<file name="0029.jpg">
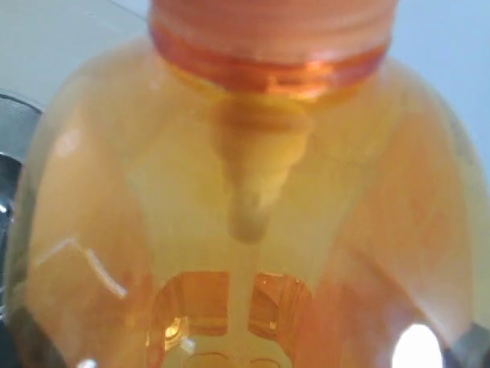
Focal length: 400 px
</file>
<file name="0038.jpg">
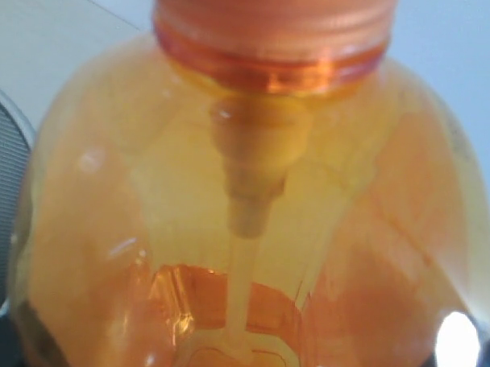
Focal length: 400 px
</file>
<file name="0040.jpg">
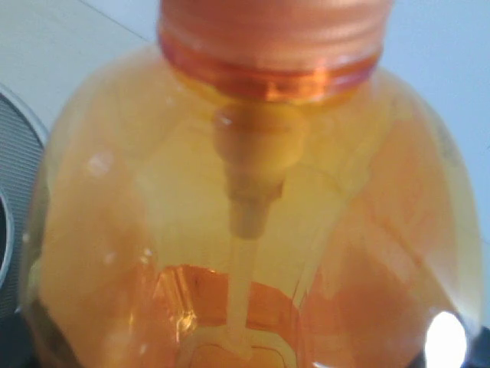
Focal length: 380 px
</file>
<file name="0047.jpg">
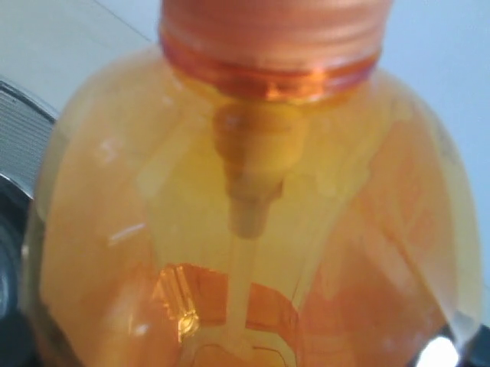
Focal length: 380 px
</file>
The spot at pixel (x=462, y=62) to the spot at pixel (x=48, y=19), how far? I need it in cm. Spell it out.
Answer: thirty-nine centimetres
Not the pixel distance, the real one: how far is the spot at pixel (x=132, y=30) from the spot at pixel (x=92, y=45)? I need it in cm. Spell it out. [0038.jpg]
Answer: six centimetres
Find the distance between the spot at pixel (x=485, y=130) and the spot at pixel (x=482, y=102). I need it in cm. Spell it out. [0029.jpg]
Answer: three centimetres
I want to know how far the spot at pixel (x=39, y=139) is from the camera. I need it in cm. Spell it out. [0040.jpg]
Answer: twenty-two centimetres
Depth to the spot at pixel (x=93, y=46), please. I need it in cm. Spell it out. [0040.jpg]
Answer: forty centimetres
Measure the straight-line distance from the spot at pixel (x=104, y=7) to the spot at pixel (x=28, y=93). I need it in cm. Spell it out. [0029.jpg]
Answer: nineteen centimetres
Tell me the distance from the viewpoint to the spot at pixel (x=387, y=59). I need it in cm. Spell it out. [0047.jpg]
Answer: thirty-five centimetres
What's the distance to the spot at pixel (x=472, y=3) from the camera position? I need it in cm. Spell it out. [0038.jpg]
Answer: thirty-two centimetres
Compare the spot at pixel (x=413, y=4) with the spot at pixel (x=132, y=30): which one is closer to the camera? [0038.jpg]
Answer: the spot at pixel (x=413, y=4)
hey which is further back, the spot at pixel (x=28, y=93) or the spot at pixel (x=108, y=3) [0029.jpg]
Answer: the spot at pixel (x=108, y=3)
